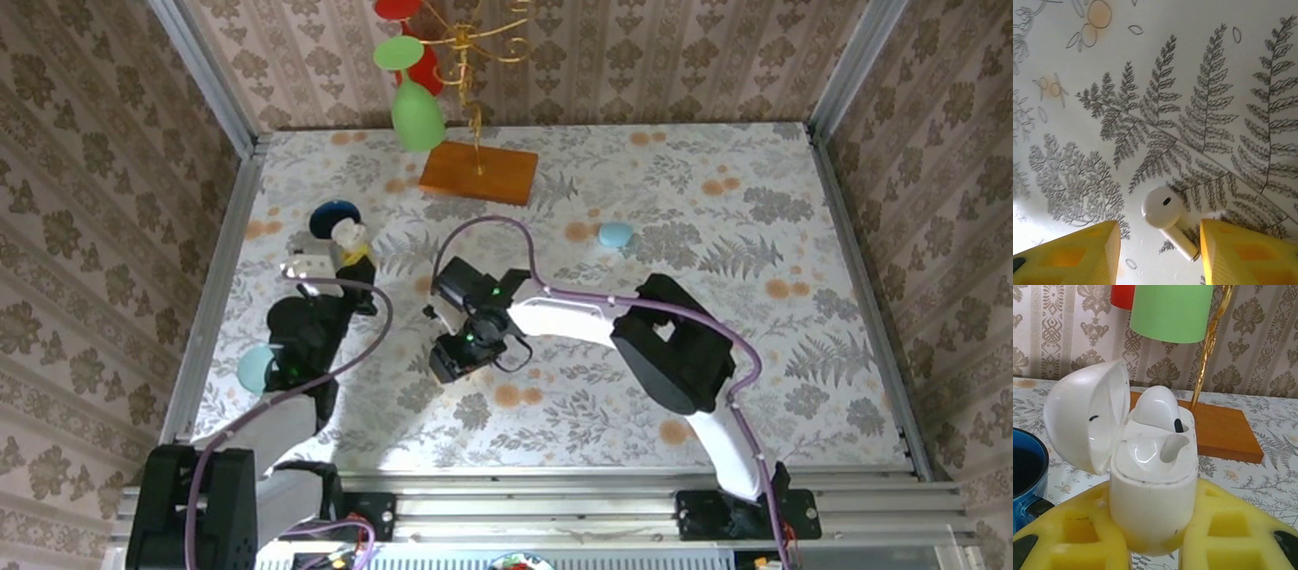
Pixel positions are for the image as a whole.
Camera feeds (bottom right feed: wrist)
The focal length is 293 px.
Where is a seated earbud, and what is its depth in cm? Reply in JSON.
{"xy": [1155, 408], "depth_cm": 8.2}
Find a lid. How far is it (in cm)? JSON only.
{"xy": [1088, 414], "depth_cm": 6.3}
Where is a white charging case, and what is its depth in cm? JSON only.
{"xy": [1151, 474], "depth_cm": 6.2}
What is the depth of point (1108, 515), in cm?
6.9
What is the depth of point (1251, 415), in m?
0.548
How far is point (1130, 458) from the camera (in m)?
0.066
